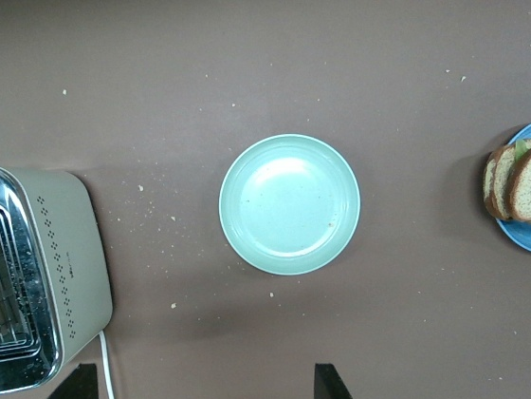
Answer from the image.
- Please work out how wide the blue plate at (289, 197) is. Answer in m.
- The blue plate at (289, 197) is approximately 0.198m in width.
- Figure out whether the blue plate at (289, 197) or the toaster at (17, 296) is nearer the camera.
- Between the blue plate at (289, 197) and the toaster at (17, 296), the nearer to the camera turns out to be the toaster.
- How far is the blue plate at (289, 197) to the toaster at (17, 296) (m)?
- A straight line from the blue plate at (289, 197) to the toaster at (17, 296) would be 0.368m long.
